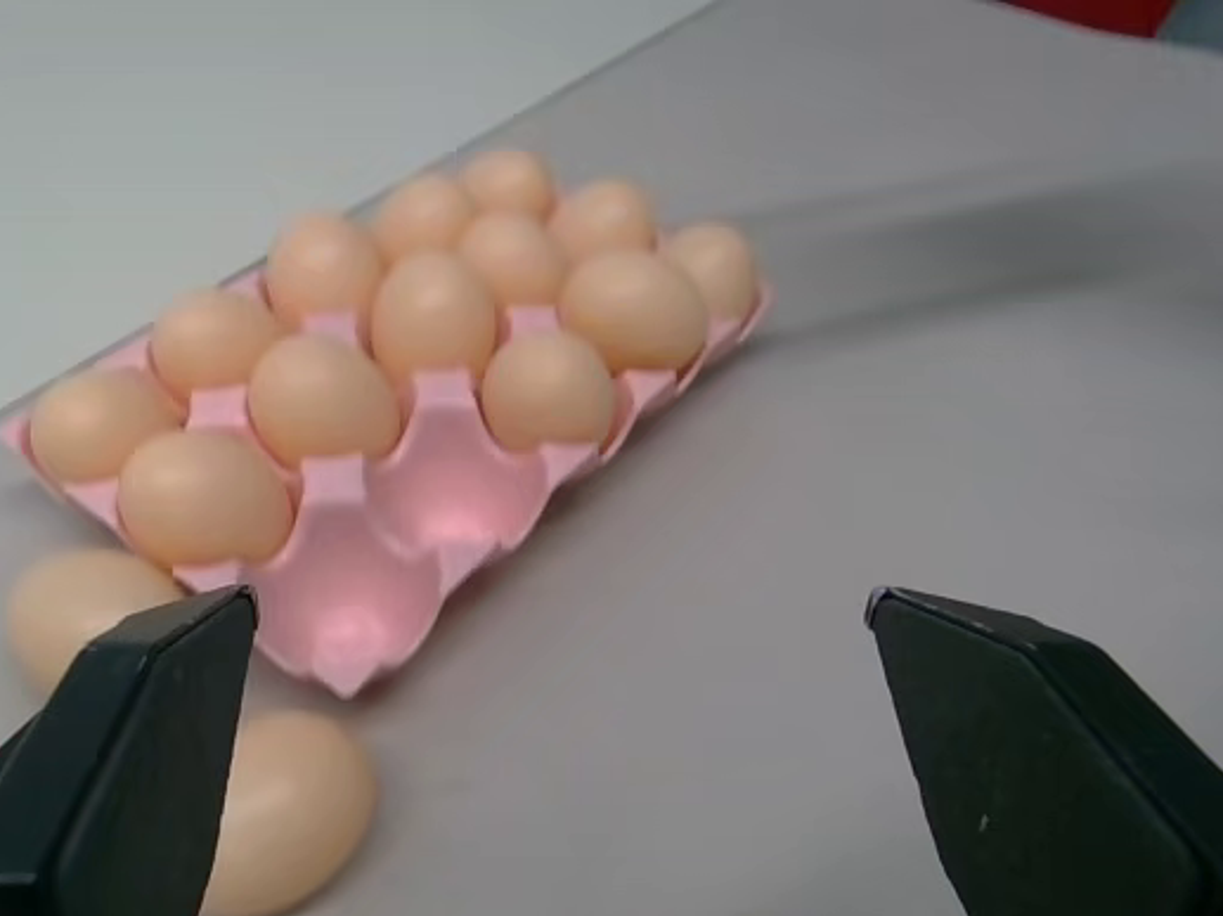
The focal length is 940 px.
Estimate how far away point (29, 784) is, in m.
0.064
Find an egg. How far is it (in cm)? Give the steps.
Location: (299, 805)
Edge pixels: (277, 914), (317, 717)
Span in pixels = √((317 - 277)² + (914 - 717)²) = 201 px
Actual span ≈ 4.2 cm
Depth = focal length · actual span / span in pixels = 940 · 4.2 / 201 = 19.6 cm
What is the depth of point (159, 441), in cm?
23.7
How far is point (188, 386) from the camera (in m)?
0.273
